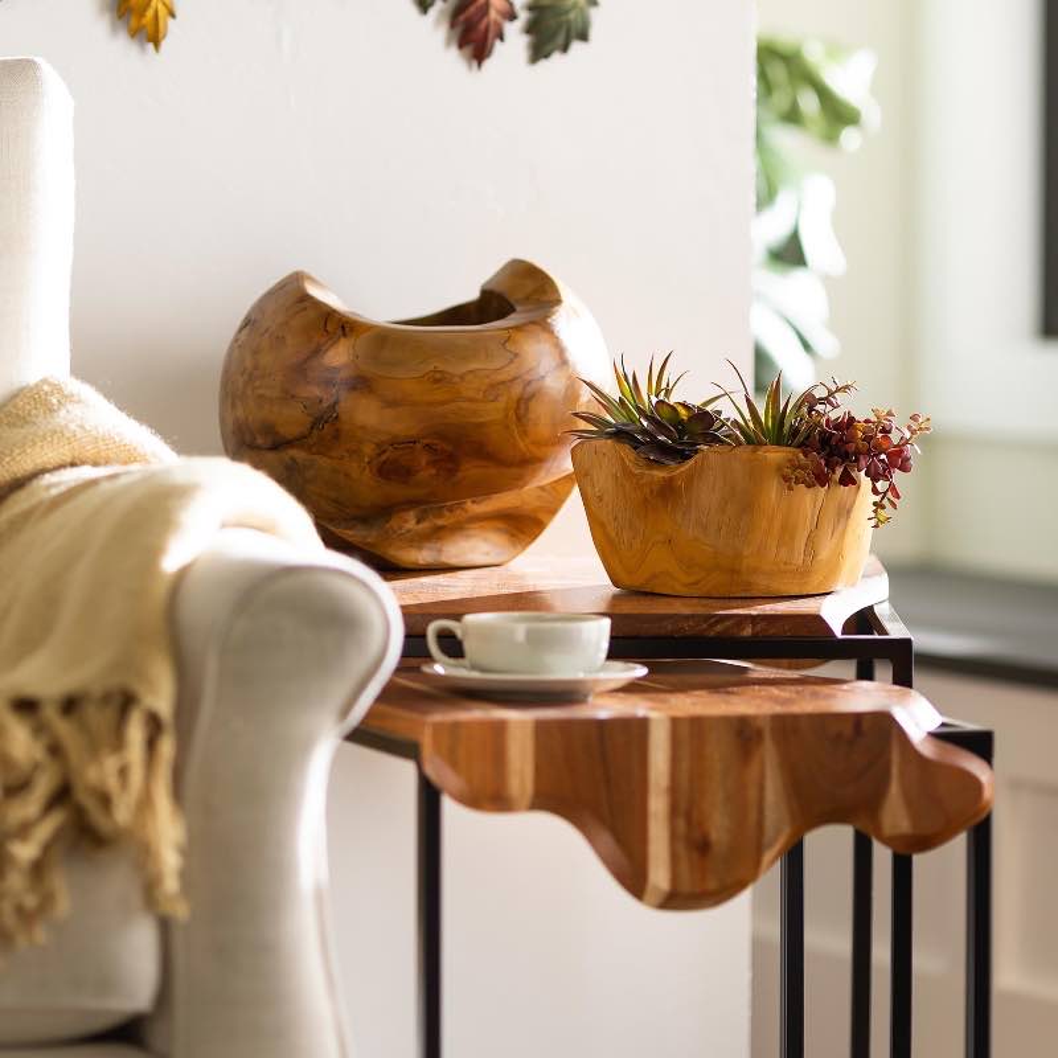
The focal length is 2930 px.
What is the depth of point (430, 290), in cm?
250.6
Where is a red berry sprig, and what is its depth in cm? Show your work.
Position in the image: (860, 455)
Edge pixels: (791, 463), (918, 448)
Size in pixels = √((918 - 791)² + (463 - 448)²) = 128 px
Physical size ≈ 9.1 cm
Depth = focal length · physical size / size in pixels = 2930 · 9.1 / 128 = 208.3 cm
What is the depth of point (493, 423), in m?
2.234
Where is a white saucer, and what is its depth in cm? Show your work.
Position in the image: (536, 683)
Edge pixels: (422, 669), (647, 672)
Size in pixels = √((647 - 422)² + (672 - 669)²) = 225 px
Physical size ≈ 14.4 cm
Depth = focal length · physical size / size in pixels = 2930 · 14.4 / 225 = 187.5 cm
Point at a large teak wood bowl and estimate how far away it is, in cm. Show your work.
Position in the image: (417, 414)
Edge pixels: (221, 411), (575, 422)
Size in pixels = √((575 - 221)² + (422 - 411)²) = 354 px
Physical size ≈ 27.2 cm
Depth = focal length · physical size / size in pixels = 2930 · 27.2 / 354 = 225.1 cm
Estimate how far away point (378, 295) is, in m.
2.483
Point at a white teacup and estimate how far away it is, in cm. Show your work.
Position in the image: (525, 643)
Edge pixels: (426, 640), (609, 644)
Size in pixels = √((609 - 426)² + (644 - 640)²) = 183 px
Physical size ≈ 11.7 cm
Depth = focal length · physical size / size in pixels = 2930 · 11.7 / 183 = 187.3 cm
